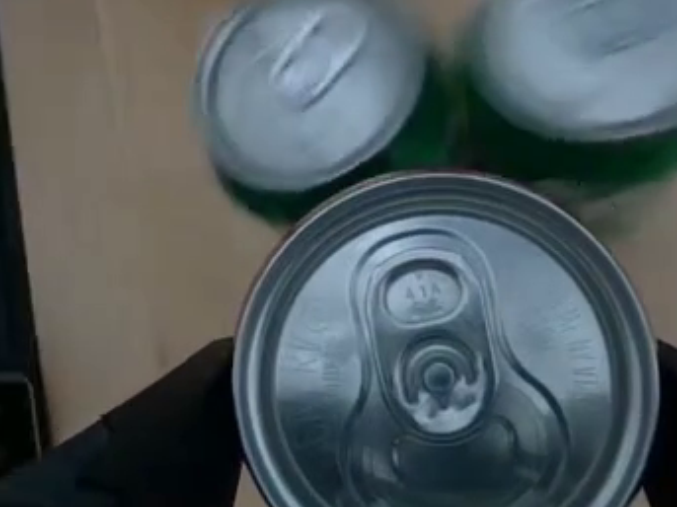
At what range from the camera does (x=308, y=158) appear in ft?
0.484

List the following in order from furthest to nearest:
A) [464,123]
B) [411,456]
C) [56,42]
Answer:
[56,42] > [464,123] > [411,456]

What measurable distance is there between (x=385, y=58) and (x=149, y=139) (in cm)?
18.9

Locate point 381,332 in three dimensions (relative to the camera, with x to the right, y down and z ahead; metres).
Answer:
(0.006, 0.011, 0.087)

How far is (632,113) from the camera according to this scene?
0.131 m

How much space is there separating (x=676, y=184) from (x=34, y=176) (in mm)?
290

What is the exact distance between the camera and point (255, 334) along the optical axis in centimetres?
8.8

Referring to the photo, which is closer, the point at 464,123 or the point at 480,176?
the point at 480,176

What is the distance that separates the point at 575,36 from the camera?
13.5cm

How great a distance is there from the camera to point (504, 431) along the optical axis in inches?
3.31

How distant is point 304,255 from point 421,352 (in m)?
0.021

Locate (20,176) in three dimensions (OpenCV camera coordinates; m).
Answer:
(-0.156, -0.038, 0.322)

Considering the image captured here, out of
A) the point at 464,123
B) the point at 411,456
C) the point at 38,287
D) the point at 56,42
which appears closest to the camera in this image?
the point at 411,456

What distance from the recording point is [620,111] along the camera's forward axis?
13.1 cm

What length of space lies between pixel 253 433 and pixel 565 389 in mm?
42

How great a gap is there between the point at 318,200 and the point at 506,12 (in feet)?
0.195

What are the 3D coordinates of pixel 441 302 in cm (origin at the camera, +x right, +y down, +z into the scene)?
(1.4, 0.7, 8.7)

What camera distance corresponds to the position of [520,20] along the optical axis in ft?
0.457

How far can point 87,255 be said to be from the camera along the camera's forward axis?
11.96 inches

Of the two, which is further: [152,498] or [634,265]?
[634,265]

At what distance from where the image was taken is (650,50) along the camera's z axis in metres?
0.131

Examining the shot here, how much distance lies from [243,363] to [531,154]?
8.6 centimetres

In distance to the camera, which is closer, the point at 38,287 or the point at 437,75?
the point at 437,75
